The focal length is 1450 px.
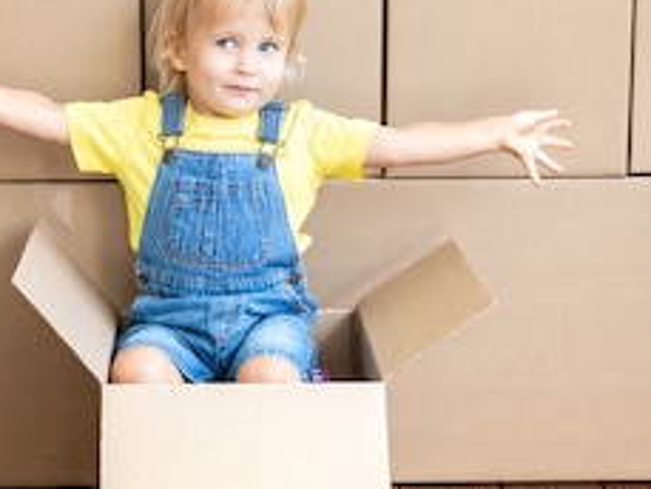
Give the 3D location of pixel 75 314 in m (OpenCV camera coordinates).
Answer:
(-0.32, 0.09, 1.82)

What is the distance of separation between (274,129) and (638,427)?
2.30ft

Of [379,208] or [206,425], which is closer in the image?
[206,425]

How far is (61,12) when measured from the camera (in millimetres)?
1931

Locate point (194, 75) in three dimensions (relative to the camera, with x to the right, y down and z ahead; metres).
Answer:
(-0.17, -0.22, 1.84)

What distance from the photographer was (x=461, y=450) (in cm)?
211

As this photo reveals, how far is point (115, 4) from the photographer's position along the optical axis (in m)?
1.93

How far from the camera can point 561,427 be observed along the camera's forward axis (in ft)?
6.93

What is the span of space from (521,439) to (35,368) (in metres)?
0.70

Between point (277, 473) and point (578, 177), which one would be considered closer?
point (277, 473)

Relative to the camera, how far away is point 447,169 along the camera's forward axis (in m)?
2.02

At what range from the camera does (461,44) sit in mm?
1982

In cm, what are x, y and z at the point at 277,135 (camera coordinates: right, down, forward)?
(-6, -14, 187)

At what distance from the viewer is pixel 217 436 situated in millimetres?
1644

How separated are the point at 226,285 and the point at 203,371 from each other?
11 cm

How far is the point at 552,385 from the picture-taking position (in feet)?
6.88

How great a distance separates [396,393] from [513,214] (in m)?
0.30

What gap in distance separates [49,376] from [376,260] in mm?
492

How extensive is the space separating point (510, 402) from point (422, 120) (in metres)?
0.43

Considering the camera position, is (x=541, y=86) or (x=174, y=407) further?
(x=541, y=86)

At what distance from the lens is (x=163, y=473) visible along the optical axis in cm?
164
